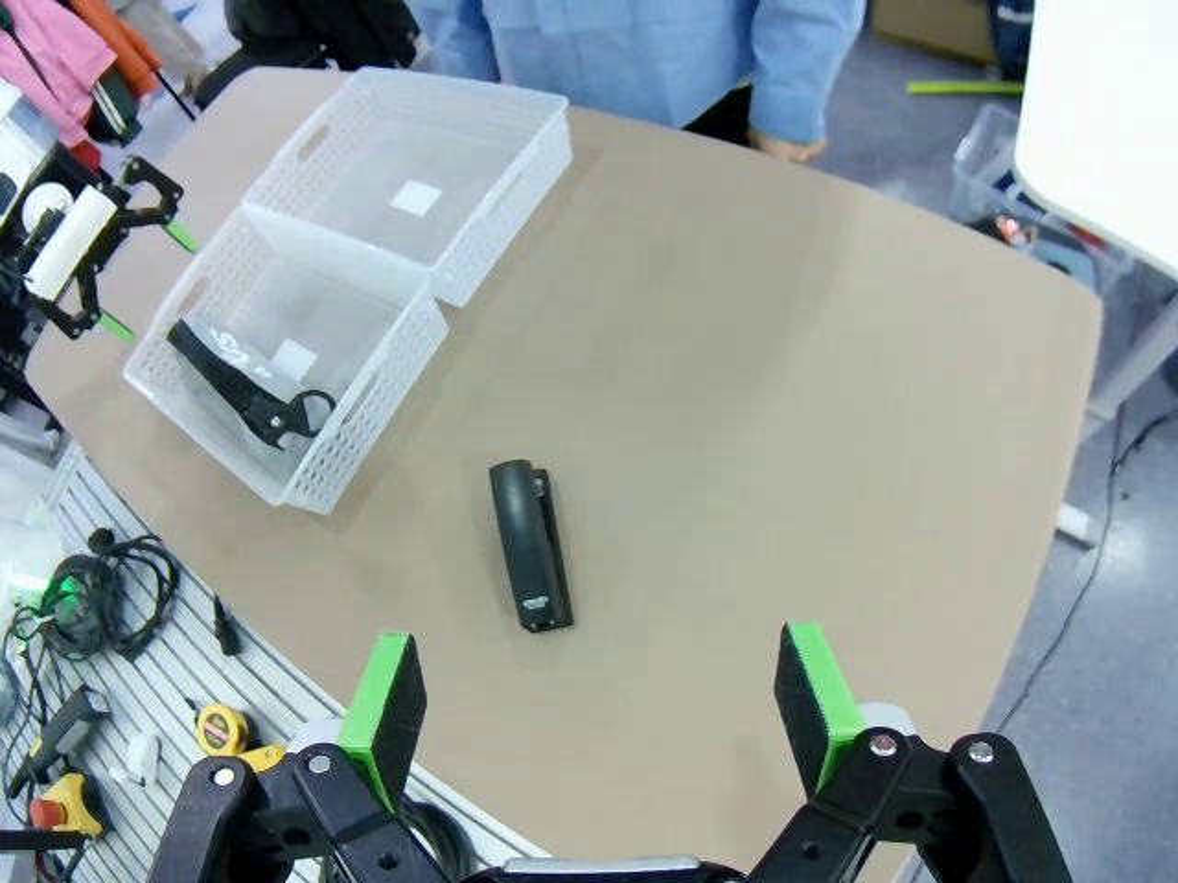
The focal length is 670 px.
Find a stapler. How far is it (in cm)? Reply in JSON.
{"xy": [529, 545], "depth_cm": 43.9}
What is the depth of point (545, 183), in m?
0.587
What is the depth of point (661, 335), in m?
0.523
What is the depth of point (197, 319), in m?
0.573
